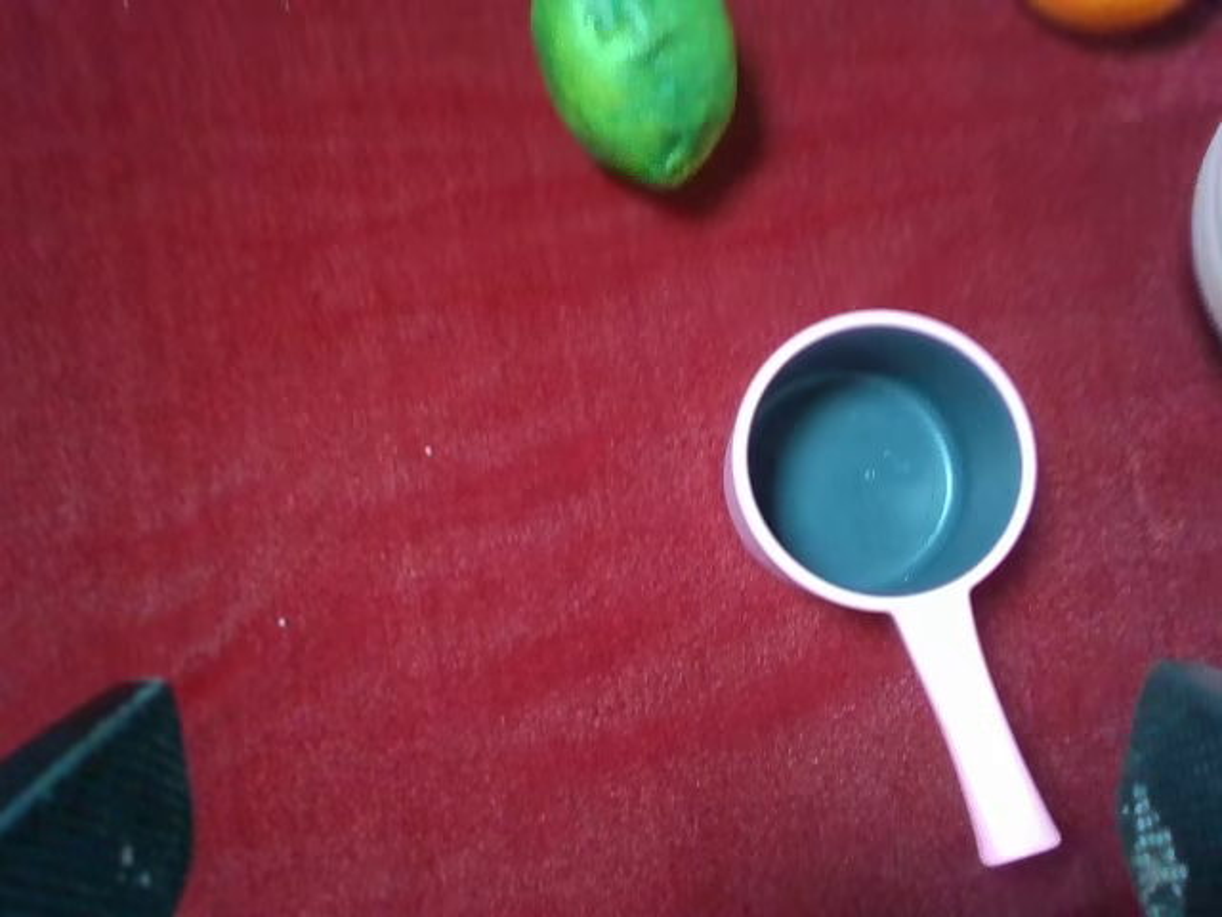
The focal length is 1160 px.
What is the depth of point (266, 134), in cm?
40.3
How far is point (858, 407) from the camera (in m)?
0.390
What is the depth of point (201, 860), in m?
0.369
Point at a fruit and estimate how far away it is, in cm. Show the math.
Position in the image: (638, 71)
Endpoints: (548, 94), (736, 94)
Span in pixels = 736 − 548 = 188 px
Physical span ≈ 6.0 cm
Distance = focal length × physical span / span in pixels = 1160 × 6.0 / 188 = 37.0 cm
